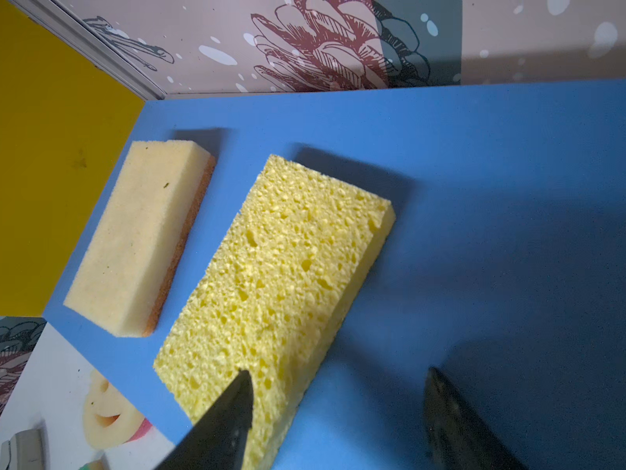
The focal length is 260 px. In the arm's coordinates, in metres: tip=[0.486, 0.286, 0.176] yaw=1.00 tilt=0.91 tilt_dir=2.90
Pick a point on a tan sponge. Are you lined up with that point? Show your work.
Tan sponge: pixel (139, 240)
Going straight down, the gripper lands at: (352, 376)
Gap right in the image: about -0.131 m
Gap up in the image: about 0.068 m
Image right, in the arm's axes = (cos(yaw), sin(yaw)) = (cos(1.00), sin(1.00)) = (0.540, 0.841)
Image up, in the arm's axes = (-sin(yaw), cos(yaw)) = (-0.841, 0.540)
Move = gap right * image right + gap up * image up = -0.131 * (0.540, 0.841) + 0.068 * (-0.841, 0.540) = (-0.128, -0.073) m
New position = tip + move = (0.486, 0.286) + (-0.128, -0.073) = (0.358, 0.213) m
Distance to move = sqrt((-0.128)^2 + (-0.073)^2) = 0.147 m
Lined up (within 0.02 m)? 0.147 >= 0.02, so no
